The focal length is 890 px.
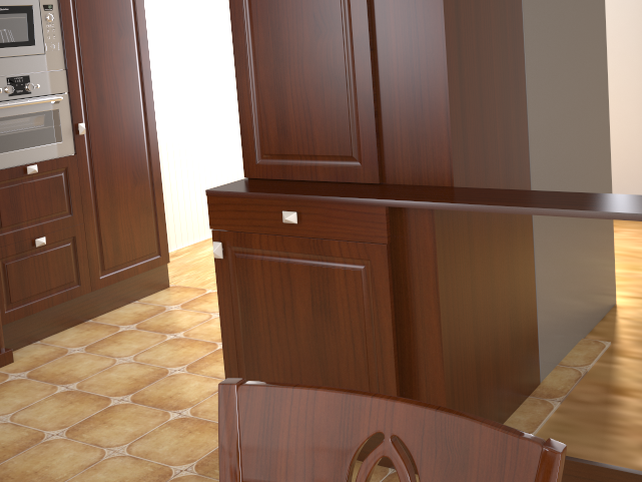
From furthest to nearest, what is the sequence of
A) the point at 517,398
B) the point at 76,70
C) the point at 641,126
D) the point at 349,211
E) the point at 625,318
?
the point at 641,126 > the point at 76,70 > the point at 625,318 > the point at 517,398 > the point at 349,211

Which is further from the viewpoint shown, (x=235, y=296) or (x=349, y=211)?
(x=235, y=296)

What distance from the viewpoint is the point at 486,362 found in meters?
2.68

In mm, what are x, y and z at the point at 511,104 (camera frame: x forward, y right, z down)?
(2731, 599, -425)

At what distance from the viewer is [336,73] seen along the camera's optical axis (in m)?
2.53

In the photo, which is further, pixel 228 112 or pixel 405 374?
pixel 228 112

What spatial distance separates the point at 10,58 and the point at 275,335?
185cm

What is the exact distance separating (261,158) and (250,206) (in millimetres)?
223

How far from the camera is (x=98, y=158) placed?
4.11 m

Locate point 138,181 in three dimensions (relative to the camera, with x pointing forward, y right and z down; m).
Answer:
(4.33, -0.88, -0.29)

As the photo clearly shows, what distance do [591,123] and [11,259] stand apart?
2438 mm

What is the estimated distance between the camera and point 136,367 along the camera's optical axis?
3.57 m

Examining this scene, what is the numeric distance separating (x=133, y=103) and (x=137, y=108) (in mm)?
36

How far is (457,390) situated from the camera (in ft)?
8.29

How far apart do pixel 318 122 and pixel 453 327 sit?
0.71 meters

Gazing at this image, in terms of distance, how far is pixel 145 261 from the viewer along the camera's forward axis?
174 inches

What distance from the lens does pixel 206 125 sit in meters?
5.53

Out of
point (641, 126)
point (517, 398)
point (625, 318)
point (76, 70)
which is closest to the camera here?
point (517, 398)

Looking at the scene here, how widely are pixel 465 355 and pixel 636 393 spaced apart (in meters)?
0.77

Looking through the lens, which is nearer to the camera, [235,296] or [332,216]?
[332,216]

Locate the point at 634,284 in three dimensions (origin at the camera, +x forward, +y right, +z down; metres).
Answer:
(4.03, 1.43, 0.20)

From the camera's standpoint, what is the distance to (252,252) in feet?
8.74

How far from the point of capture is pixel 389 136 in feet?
8.24
